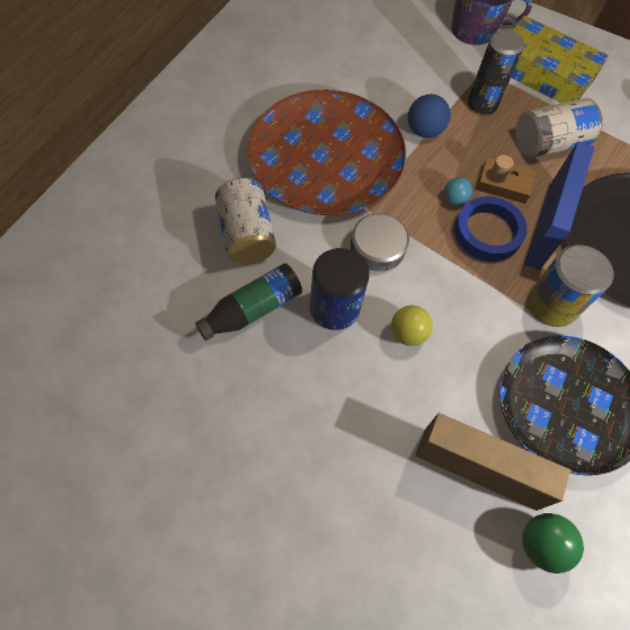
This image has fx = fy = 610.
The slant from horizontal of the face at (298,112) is 21 degrees.
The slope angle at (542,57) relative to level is 1 degree.
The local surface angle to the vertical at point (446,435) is 90 degrees.
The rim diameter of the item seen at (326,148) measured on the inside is 9.9 inches.
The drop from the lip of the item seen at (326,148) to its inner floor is 0.9 inches.
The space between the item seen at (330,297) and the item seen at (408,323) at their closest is 1.8 inches.
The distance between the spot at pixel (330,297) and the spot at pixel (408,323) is 4.7 inches.
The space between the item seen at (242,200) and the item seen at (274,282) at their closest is 1.0 inches.
